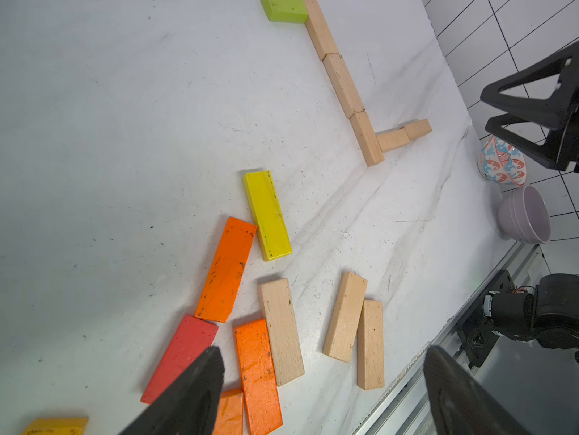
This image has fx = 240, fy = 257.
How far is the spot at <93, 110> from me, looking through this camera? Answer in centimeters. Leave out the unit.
23.4
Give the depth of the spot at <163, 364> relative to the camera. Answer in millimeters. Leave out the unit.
200
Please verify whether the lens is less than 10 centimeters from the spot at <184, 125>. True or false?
false
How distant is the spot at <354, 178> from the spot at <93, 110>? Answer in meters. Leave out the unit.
0.282
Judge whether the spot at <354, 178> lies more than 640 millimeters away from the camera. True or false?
false
